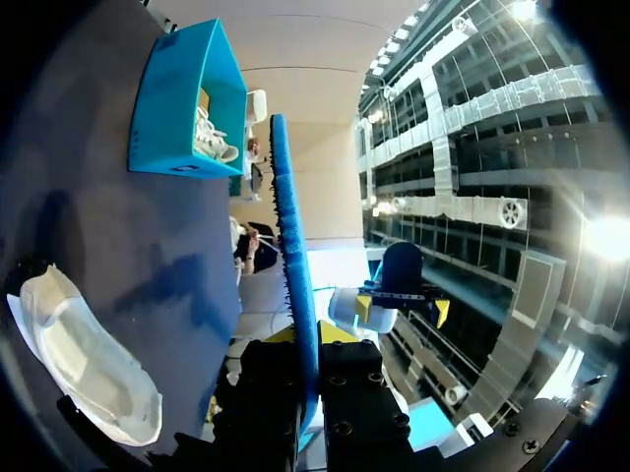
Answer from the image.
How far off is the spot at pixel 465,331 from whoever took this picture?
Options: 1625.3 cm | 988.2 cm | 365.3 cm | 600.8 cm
365.3 cm
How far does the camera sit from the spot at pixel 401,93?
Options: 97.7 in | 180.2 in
180.2 in
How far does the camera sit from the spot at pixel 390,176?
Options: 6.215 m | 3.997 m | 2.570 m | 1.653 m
6.215 m
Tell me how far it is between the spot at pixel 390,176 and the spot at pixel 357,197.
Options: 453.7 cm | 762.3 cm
453.7 cm
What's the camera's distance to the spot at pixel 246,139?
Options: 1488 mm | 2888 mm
1488 mm
